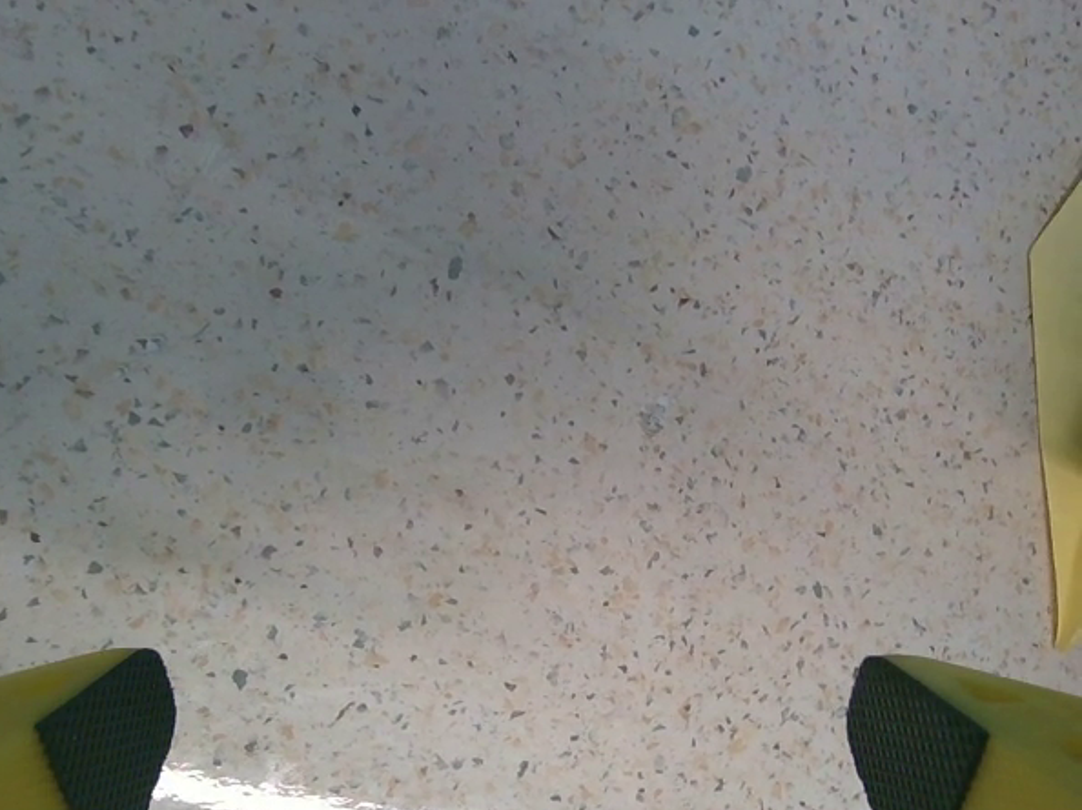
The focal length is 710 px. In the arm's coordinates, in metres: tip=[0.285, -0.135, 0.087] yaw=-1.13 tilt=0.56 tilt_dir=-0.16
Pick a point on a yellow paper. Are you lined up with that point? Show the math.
Yellow paper: pixel (1055, 257)
Spot straight below the gripper: (401, 568)
Offset right in the image: about 0.210 m
Offset up in the image: about 0.087 m
Image right, in the arm's axes = (cos(yaw), sin(yaw)) = (cos(-1.13), sin(-1.13)) = (0.427, -0.904)
Image up, in the arm's axes = (-sin(yaw), cos(yaw)) = (0.904, 0.427)
Move = offset right * image right + offset up * image up = 0.210 * (0.427, -0.904) + 0.087 * (0.904, 0.427) = (0.168, -0.153) m
New position = tip + move = (0.285, -0.135) + (0.168, -0.153) = (0.453, -0.288) m
Length of the move = sqrt(0.168^2 + (-0.153)^2) = 0.227 m
Lined up (within 0.02 m)? 0.227 >= 0.02, so no
